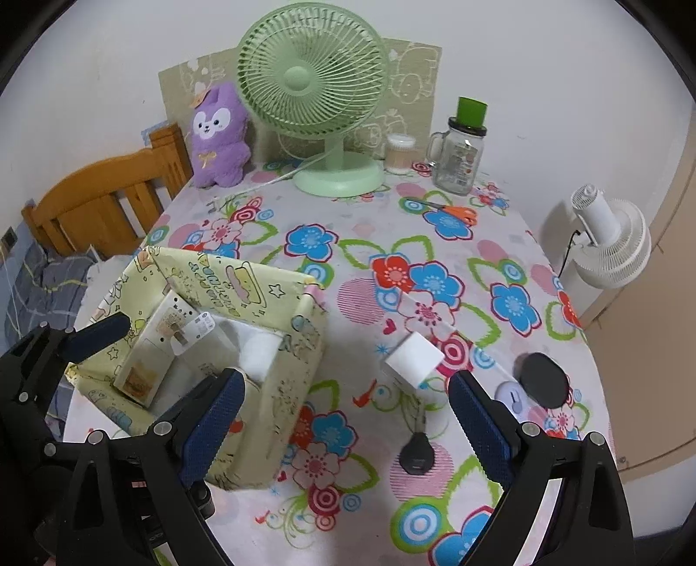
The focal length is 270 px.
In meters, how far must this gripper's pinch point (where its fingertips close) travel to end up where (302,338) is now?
0.053

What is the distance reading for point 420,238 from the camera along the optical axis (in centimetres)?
36.5

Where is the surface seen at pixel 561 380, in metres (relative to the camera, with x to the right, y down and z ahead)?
(0.237, 0.090, 0.213)

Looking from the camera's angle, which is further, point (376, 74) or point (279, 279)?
point (376, 74)

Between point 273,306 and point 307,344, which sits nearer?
point 307,344

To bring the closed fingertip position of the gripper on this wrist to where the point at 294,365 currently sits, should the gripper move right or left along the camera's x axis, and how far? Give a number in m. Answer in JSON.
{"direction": "left", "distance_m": 0.034}

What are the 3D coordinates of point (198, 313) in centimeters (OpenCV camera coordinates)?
(-16.2, 1.6, 26.4)

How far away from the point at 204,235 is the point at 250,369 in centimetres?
25.8

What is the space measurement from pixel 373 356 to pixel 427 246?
18.3 cm

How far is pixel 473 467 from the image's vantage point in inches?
7.31

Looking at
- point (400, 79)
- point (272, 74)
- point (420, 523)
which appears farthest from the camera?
point (400, 79)

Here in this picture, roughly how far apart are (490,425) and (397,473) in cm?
15.8

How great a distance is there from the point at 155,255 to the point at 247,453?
212 mm

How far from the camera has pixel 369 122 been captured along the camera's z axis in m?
0.473

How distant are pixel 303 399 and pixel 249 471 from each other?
0.089 metres

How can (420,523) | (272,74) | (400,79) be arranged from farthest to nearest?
(400,79), (272,74), (420,523)

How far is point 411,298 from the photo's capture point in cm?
29.8

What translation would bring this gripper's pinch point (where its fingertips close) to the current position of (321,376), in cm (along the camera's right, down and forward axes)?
(-2.4, 3.7, 11.5)

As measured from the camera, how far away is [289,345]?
15.9 cm

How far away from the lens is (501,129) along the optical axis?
0.448m

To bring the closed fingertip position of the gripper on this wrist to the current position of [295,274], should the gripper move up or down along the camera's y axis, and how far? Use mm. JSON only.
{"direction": "up", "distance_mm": 54}

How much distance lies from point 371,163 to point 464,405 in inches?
19.16

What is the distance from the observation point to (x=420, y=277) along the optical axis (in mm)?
320

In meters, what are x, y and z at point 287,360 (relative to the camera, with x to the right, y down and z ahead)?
(-0.035, 0.037, 0.156)

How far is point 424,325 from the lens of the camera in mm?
279

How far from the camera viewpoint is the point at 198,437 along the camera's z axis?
0.067 meters

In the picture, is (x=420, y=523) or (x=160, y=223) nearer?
(x=420, y=523)
